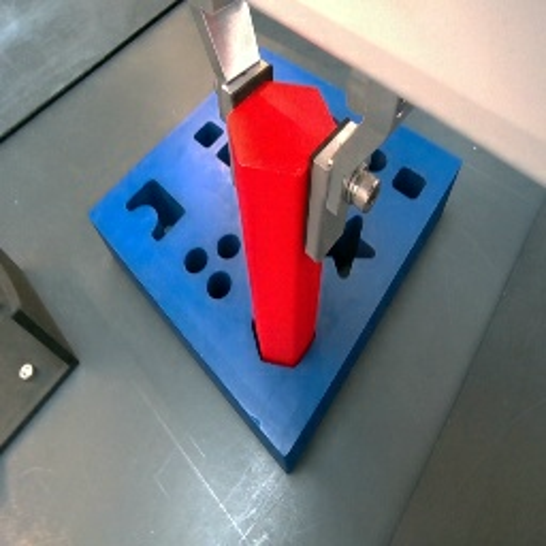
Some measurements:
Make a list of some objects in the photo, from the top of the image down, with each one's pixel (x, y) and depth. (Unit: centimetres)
- blue shape sorter board: [171, 220]; 32.2 cm
- black metal block: [35, 357]; 28.3 cm

